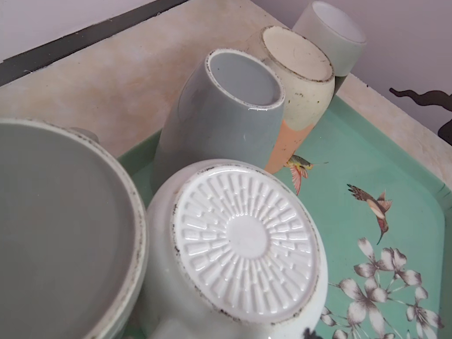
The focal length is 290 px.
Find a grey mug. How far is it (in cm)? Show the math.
Position in the image: (226, 116)
Edge pixels: (171, 111), (271, 151)
Apparent size = sqrt((271 - 171)^2 + (151 - 111)^2) = 108 px
True size ≈ 6.9 cm
Depth = focal length * true size / apparent size = 290 * 6.9 / 108 = 18.5 cm
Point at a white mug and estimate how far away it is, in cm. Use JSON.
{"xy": [232, 298], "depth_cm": 11.1}
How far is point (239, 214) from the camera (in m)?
0.135
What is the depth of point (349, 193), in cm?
32.5
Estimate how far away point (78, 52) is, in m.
0.290
